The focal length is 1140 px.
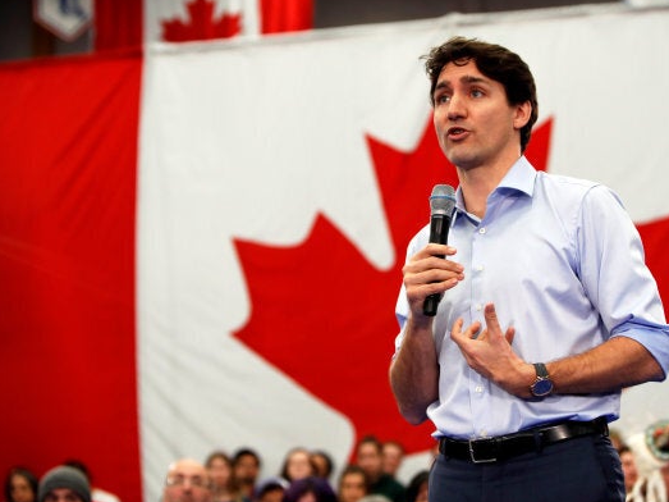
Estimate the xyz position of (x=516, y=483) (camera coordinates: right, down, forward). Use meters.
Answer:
(0.32, 0.41, 1.99)

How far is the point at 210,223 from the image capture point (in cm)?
827

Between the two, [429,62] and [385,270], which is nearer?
[429,62]

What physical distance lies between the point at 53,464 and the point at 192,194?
223 cm

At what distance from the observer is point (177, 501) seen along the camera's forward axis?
5.32 meters

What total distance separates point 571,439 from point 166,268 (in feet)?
21.4

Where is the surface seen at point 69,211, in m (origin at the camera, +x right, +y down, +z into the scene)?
(-2.00, -0.29, 8.61)

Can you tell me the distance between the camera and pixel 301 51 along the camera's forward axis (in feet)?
27.0

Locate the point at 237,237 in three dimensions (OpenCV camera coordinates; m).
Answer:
(-0.70, -0.10, 8.23)

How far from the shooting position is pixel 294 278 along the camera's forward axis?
8.13 m

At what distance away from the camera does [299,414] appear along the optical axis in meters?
7.98

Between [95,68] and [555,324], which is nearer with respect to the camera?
[555,324]

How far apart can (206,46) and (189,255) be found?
1.55 m

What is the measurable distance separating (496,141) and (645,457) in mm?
2702

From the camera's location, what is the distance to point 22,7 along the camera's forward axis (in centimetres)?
1051

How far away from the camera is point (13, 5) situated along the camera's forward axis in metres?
10.5

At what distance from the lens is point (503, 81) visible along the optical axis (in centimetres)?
221

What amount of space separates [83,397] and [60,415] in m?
0.23

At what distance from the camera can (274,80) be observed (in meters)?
8.25

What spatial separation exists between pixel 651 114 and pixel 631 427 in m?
2.08

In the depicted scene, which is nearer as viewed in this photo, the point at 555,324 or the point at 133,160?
the point at 555,324
